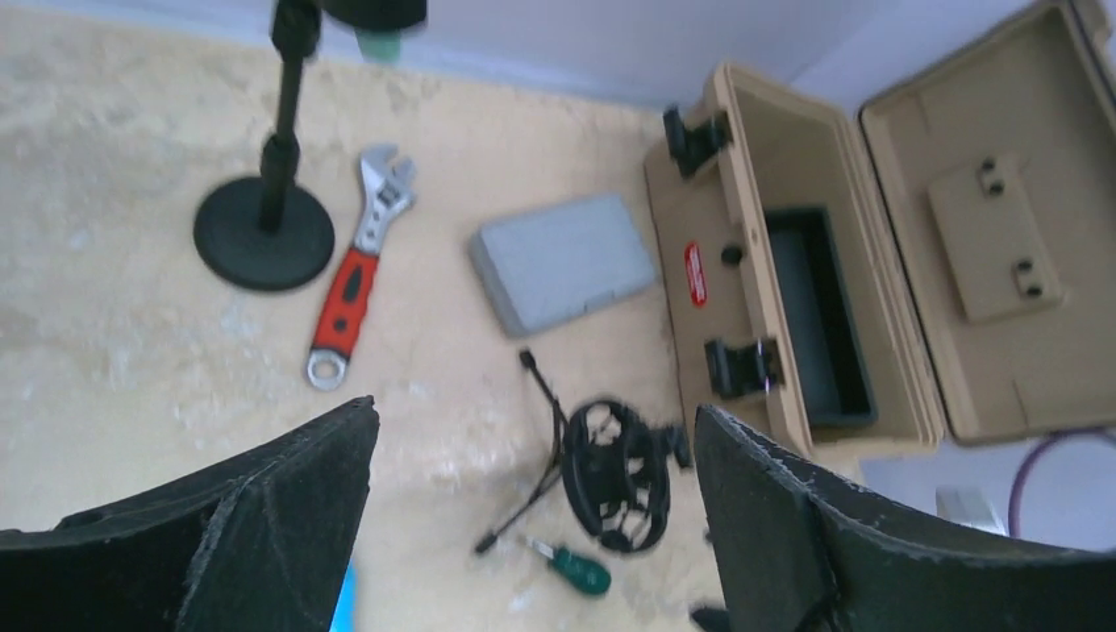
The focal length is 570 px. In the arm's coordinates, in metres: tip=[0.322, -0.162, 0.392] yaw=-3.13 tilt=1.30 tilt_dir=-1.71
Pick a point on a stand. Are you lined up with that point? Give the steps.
Stand: at (261, 223)
Spot straight below the gripper: (325, 517)
Error right in the image ≈ -0.094 m
Error up in the image ≈ 0.223 m
Image right, in the arm's axes = (cos(yaw), sin(yaw)) = (cos(-3.13), sin(-3.13)) = (-1.000, -0.012)
Image up, in the arm's axes = (-sin(yaw), cos(yaw)) = (0.012, -1.000)
Move = error right * image right + error up * image up = -0.094 * (-1.000, -0.012) + 0.223 * (0.012, -1.000) = (0.097, -0.222) m
Goal = tip + move = (0.322, -0.162) + (0.097, -0.222) = (0.419, -0.384) m
Length of the move = sqrt(0.097^2 + (-0.222)^2) = 0.242 m
Lined up (within 0.02 m)? 0.242 >= 0.02, so no
